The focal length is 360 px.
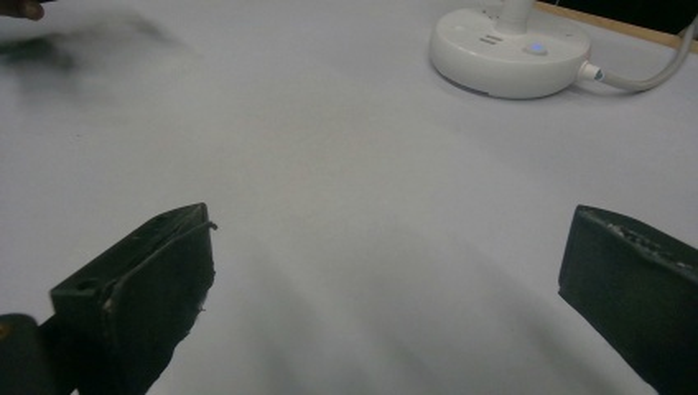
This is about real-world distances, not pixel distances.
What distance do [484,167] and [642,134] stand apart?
0.115 metres

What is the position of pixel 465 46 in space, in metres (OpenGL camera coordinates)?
(0.084, 0.108, -0.257)

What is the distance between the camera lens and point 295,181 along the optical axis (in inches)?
7.98

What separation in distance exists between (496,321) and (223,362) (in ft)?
0.352

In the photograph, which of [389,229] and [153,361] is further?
[389,229]

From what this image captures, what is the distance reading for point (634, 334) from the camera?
69mm

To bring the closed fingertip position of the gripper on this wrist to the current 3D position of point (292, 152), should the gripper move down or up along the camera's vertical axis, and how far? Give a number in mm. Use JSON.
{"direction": "up", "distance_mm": 34}

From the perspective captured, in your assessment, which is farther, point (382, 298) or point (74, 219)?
point (74, 219)

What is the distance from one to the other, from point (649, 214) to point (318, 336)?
0.177m

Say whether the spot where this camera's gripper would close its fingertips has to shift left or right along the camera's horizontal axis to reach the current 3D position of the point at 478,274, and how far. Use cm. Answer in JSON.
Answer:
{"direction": "right", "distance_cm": 4.9}

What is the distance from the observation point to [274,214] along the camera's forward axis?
18.5 cm

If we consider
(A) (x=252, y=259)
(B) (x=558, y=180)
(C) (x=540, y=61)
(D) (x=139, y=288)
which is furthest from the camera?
(C) (x=540, y=61)

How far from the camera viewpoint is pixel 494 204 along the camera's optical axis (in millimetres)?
188

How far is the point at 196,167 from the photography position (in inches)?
8.38

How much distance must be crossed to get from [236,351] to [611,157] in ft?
0.762

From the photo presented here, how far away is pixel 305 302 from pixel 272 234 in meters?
0.041

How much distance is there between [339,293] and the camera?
6.02 inches

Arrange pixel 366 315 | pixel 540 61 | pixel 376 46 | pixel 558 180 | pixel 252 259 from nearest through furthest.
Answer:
pixel 366 315 → pixel 252 259 → pixel 558 180 → pixel 540 61 → pixel 376 46

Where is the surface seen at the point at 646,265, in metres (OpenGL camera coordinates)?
(0.055, -0.013, -0.066)

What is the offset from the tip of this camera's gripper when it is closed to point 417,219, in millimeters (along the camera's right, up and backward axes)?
(26, -5, -69)

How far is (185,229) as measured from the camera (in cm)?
7.6

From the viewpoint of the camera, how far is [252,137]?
232 mm

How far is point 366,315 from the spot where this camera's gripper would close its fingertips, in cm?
5.4

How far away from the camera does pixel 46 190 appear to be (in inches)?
7.87

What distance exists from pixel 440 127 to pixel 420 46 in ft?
0.418

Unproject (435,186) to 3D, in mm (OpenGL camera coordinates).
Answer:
(48, 6, -199)

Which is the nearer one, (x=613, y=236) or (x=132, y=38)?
(x=613, y=236)
